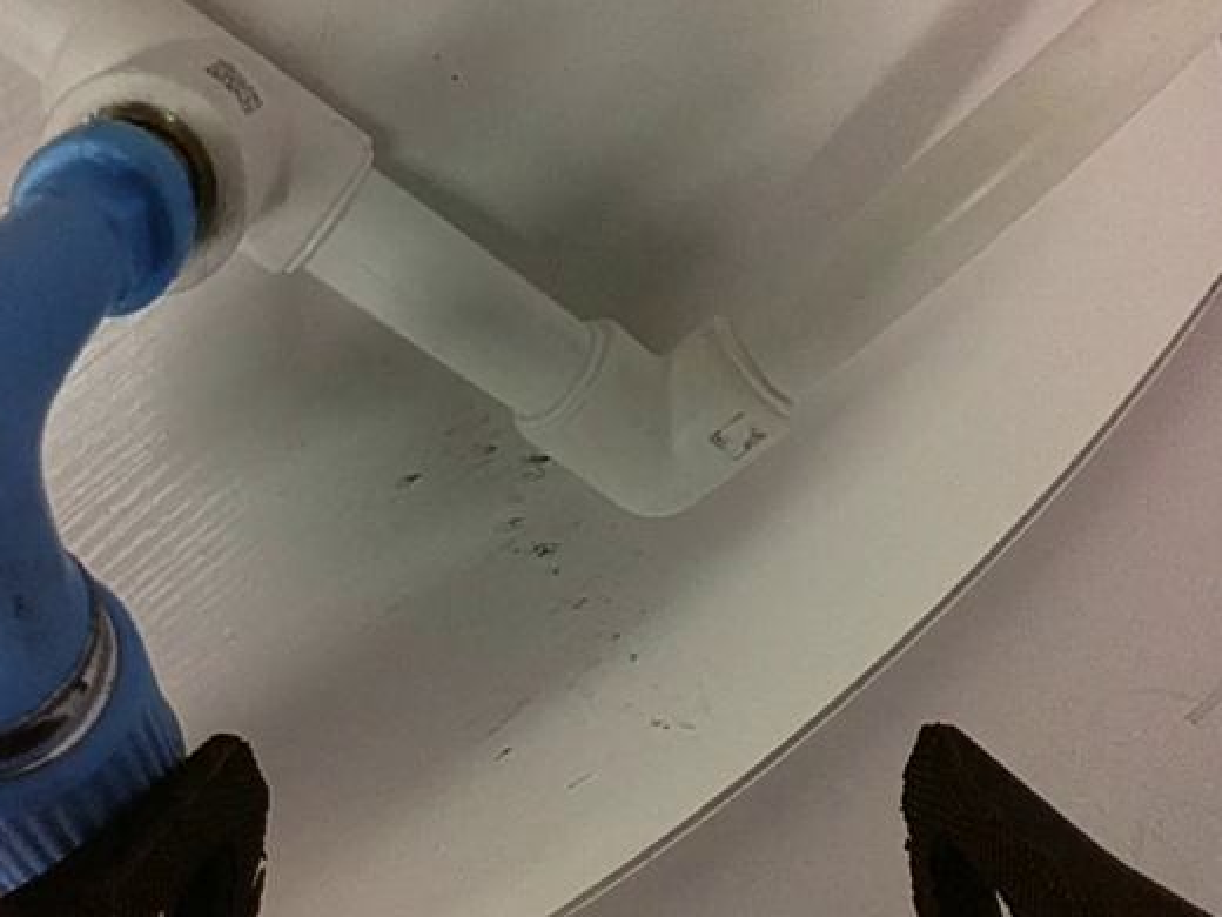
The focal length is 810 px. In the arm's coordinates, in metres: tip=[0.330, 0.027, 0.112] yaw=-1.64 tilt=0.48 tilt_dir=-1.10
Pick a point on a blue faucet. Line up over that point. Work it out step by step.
Blue faucet: at (8, 701)
Going straight down, the gripper lands at: (405, 489)
Error right in the picture ≈ -0.063 m
Error up in the picture ≈ 0.028 m (measured in the arm's xy plane; from this camera angle, the point appears below the landing spot)
Picture right, in the arm's axes = (cos(yaw), sin(yaw)) = (cos(-1.64), sin(-1.64)) = (-0.069, -0.998)
Picture up, in the arm's axes = (-sin(yaw), cos(yaw)) = (0.998, -0.069)
Move = error right * picture right + error up * picture up = -0.063 * (-0.069, -0.998) + 0.028 * (0.998, -0.069) = (0.032, 0.061) m
Target = tip + move = (0.330, 0.027) + (0.032, 0.061) = (0.362, 0.088) m
Length of the move = sqrt(0.032^2 + 0.061^2) = 0.069 m
Already lined up (within 0.02 m)? 0.069 >= 0.02, so no
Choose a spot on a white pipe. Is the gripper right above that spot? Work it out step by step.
White pipe: at (1049, 118)
Going straight down, the gripper lands at: (405, 489)
Error right in the picture ≈ 0.120 m
Error up in the picture ≈ 0.091 m
Picture right, in the arm's axes = (cos(yaw), sin(yaw)) = (cos(-1.64), sin(-1.64)) = (-0.069, -0.998)
Picture up, in the arm's axes = (-sin(yaw), cos(yaw)) = (0.998, -0.069)
Move = error right * picture right + error up * picture up = 0.120 * (-0.069, -0.998) + 0.091 * (0.998, -0.069) = (0.083, -0.126) m
Target = tip + move = (0.330, 0.027) + (0.083, -0.126) = (0.413, -0.099) m
Length of the move = sqrt(0.083^2 + (-0.126)^2) = 0.151 m
Lined up (within 0.02 m)? 0.151 >= 0.02, so no
